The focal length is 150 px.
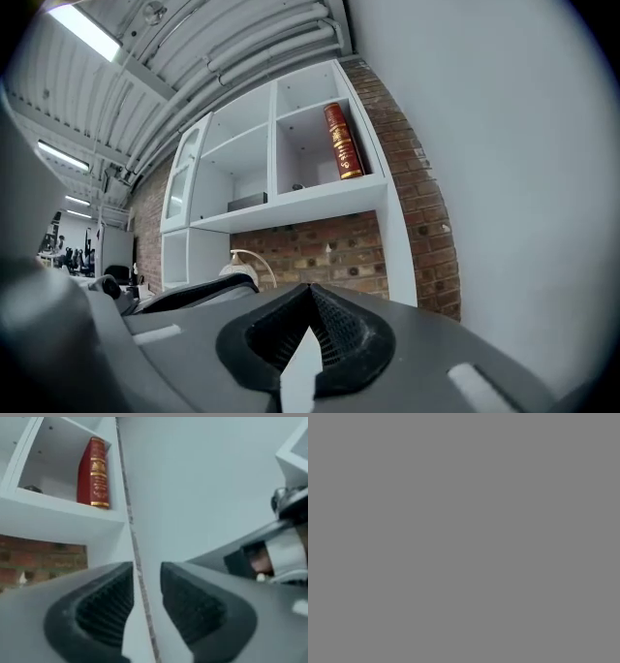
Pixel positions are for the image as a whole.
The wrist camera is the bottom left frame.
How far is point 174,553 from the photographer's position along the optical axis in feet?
2.303

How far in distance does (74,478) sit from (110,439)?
0.786ft

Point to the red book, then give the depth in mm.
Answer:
[93,473], 376 mm

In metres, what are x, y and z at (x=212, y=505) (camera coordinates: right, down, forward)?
(0.235, -0.128, 0.586)

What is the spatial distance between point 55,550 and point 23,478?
28.6cm

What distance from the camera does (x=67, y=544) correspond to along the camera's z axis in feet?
1.867

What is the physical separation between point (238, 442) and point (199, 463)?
0.637 ft

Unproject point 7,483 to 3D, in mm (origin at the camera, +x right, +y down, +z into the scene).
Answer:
(-277, -82, 207)

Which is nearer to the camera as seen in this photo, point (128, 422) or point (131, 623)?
point (131, 623)

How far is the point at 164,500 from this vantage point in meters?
0.740

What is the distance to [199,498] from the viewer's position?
2.041 feet

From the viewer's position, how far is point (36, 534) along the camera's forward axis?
0.394 metres

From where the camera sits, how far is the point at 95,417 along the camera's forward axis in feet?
1.887

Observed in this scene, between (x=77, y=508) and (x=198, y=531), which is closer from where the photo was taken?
(x=77, y=508)

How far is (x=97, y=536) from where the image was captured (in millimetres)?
494

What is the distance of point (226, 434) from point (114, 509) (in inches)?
22.37

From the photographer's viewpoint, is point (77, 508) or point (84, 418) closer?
point (77, 508)

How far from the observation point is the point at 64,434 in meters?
0.382
